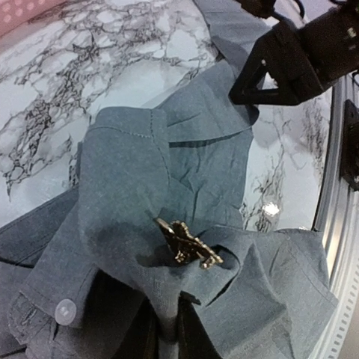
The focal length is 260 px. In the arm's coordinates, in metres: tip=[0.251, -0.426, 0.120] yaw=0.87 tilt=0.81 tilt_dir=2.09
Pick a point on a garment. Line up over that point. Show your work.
Garment: at (139, 165)
Going straight down, the gripper lands at: (122, 282)
Offset right in the picture ≈ -0.005 m, after correcting for the viewing angle (in raw pixels, the point is right of the landing spot)
Offset up in the picture ≈ 0.070 m
Picture right, in the arm's axes = (cos(yaw), sin(yaw)) = (cos(0.87), sin(0.87)) = (0.645, 0.764)
Picture up, in the arm's axes = (-sin(yaw), cos(yaw)) = (-0.764, 0.645)
Move = offset right · picture right + offset up · picture up = -0.005 · (0.645, 0.764) + 0.070 · (-0.764, 0.645) = (-0.057, 0.041) m
Target = tip + move = (0.251, -0.426) + (-0.057, 0.041) = (0.194, -0.385) m
Distance to move = √((-0.057)² + 0.041²) = 0.070 m
Already lined up (within 0.02 m)? 0.070 ≥ 0.02, so no
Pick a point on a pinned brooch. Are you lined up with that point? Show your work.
Pinned brooch: at (188, 245)
Going straight down, the gripper lands at: (122, 282)
Offset right in the picture ≈ 0.008 m
Offset up in the picture ≈ 0.026 m
Picture right, in the arm's axes = (cos(yaw), sin(yaw)) = (cos(0.87), sin(0.87)) = (0.645, 0.764)
Picture up, in the arm's axes = (-sin(yaw), cos(yaw)) = (-0.764, 0.645)
Move = offset right · picture right + offset up · picture up = 0.008 · (0.645, 0.764) + 0.026 · (-0.764, 0.645) = (-0.015, 0.023) m
Target = tip + move = (0.251, -0.426) + (-0.015, 0.023) = (0.236, -0.403) m
Distance to move = √((-0.015)² + 0.023²) = 0.027 m
Lined up (within 0.02 m)? 0.027 ≥ 0.02, so no
